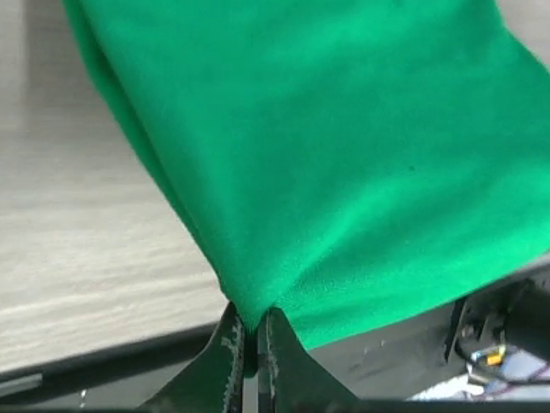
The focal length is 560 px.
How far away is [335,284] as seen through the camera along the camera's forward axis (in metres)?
0.16

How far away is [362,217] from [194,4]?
103 millimetres

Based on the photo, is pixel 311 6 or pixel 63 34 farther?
pixel 311 6

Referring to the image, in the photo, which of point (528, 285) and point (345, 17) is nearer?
point (345, 17)

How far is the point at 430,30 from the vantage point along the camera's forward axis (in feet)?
0.90

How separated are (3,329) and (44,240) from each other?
4.1cm

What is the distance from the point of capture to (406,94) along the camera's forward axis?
246 mm

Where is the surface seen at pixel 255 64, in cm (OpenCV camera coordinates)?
(-0.7, -5.4, 21.9)

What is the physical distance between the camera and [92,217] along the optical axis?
23.5 cm

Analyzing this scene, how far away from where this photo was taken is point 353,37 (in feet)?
0.81

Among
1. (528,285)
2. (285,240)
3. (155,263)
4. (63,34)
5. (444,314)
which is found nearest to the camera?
(285,240)

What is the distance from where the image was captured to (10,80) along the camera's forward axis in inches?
7.81

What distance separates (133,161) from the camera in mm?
239

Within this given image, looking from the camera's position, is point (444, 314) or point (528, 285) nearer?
point (444, 314)

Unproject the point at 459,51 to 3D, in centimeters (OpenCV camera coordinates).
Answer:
(8.9, -7.4, 27.6)

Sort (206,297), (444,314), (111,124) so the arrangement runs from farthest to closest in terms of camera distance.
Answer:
(444,314) > (206,297) > (111,124)

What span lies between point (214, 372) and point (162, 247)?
17.3 centimetres

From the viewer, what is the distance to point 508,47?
28.6cm

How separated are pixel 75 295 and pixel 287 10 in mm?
150

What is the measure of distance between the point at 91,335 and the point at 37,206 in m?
0.07

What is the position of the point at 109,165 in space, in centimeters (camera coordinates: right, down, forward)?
(-6.9, -1.7, 23.2)

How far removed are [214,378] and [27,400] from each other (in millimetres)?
189

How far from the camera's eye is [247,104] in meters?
0.21
